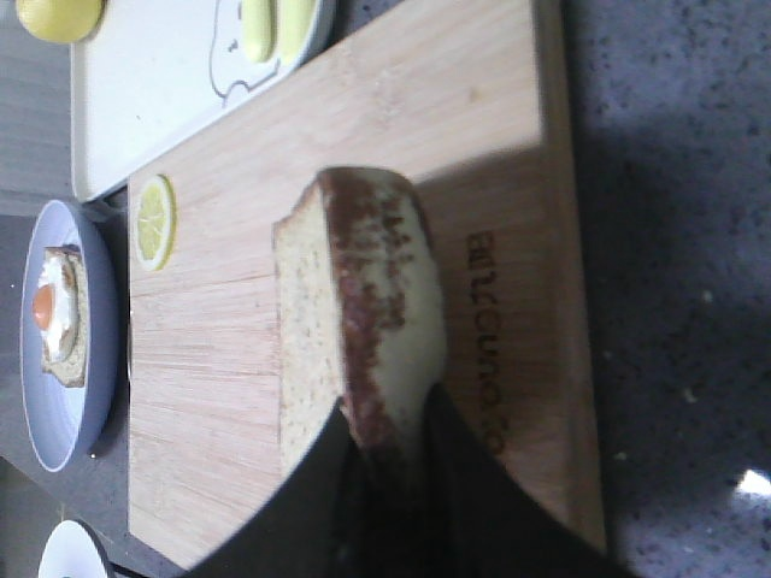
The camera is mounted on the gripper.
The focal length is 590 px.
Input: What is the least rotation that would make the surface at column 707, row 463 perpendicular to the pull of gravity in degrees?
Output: About 0°
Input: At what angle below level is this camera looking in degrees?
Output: About 42°
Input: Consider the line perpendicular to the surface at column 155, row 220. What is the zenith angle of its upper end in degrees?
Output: About 2°
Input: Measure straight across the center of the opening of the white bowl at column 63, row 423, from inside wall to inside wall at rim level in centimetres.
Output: About 22 cm
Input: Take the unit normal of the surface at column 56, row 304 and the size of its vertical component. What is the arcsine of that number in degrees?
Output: About 82°
